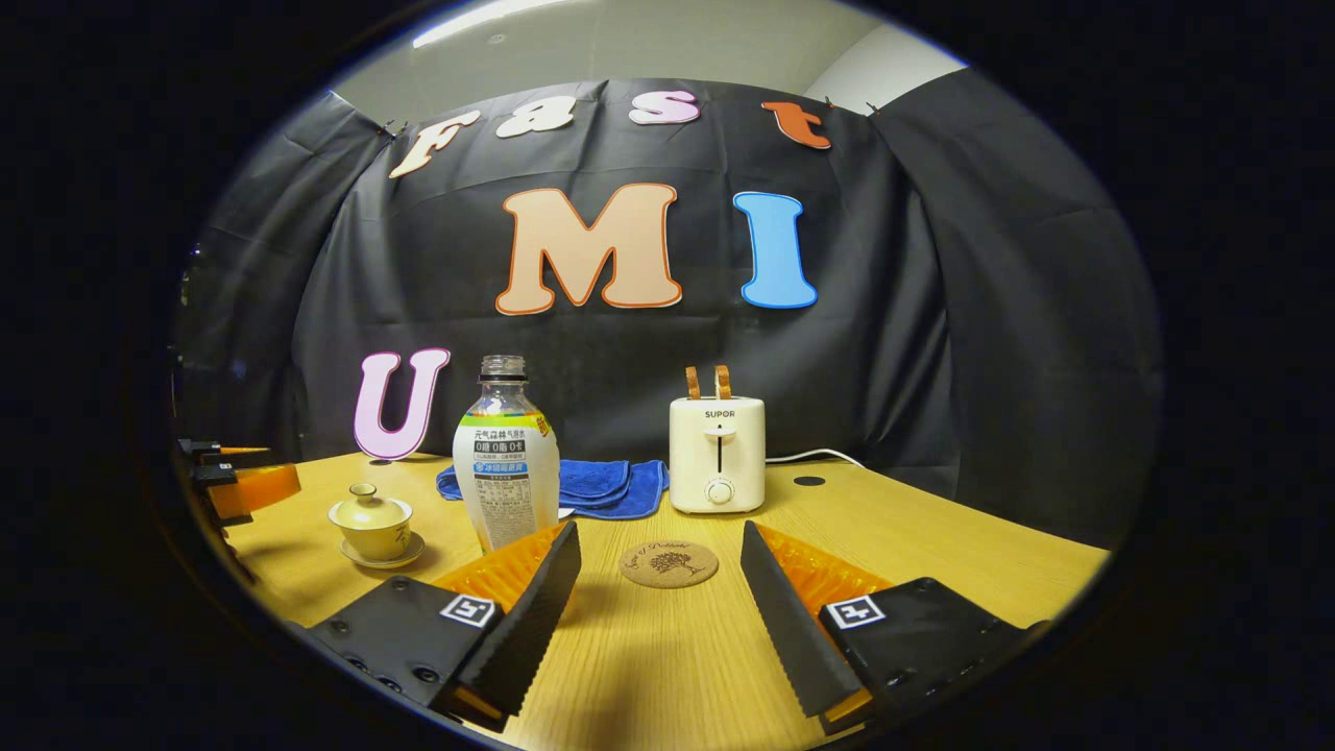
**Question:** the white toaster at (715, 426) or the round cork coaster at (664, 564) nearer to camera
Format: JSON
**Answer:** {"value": "round cork coaster"}

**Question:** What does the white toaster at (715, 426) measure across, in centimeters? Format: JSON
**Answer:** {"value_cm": 12}

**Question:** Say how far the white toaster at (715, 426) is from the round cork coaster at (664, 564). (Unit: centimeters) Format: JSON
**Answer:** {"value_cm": 20}

